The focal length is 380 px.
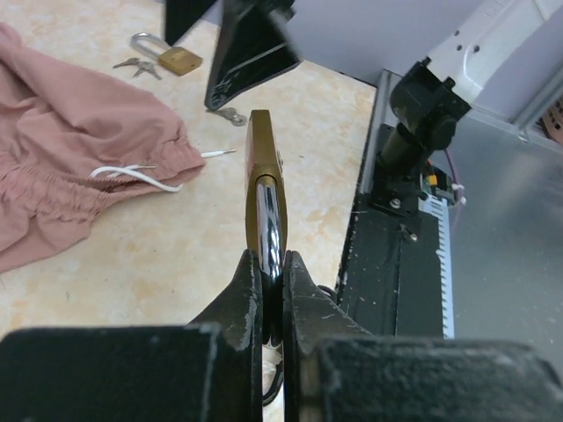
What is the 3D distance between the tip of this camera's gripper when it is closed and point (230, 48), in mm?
164

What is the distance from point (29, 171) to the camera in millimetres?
337

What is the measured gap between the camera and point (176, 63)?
58.6 centimetres

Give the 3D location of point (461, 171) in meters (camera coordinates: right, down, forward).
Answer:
(0.288, -0.063, 0.612)

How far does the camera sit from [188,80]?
1.910ft

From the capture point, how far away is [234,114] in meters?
0.557

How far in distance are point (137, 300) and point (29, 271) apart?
98 millimetres

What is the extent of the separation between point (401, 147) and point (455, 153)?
18.8 cm

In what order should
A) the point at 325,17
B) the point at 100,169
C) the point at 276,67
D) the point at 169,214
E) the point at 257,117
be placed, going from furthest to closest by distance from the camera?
the point at 325,17
the point at 169,214
the point at 100,169
the point at 276,67
the point at 257,117

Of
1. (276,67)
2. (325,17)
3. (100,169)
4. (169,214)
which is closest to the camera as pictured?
(276,67)

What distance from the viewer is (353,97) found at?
68.1cm

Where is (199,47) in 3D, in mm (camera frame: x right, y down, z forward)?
(-143, -285, 657)

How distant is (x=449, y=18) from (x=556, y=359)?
0.577 metres

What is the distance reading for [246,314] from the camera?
0.085 meters

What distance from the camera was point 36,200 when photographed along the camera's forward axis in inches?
12.97

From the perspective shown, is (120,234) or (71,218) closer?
(71,218)

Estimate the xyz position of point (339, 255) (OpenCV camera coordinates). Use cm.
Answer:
(6.6, 5.1, 43.8)

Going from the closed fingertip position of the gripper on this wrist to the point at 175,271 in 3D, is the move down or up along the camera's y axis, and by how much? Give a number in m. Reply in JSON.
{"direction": "down", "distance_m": 0.040}

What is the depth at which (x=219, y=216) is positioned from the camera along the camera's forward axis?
427mm

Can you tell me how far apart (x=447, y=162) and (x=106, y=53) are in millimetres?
564

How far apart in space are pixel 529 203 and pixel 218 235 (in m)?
0.500

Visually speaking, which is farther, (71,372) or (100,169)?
(100,169)

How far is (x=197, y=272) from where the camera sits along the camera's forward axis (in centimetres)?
37.5

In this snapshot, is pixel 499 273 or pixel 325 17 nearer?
pixel 499 273

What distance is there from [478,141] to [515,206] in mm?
160

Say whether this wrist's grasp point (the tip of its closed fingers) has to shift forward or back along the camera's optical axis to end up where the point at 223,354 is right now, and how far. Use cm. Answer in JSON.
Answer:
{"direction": "back", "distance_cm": 11.4}

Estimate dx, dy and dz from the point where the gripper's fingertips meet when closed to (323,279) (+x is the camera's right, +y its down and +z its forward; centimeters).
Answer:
(4.7, 5.4, 26.2)
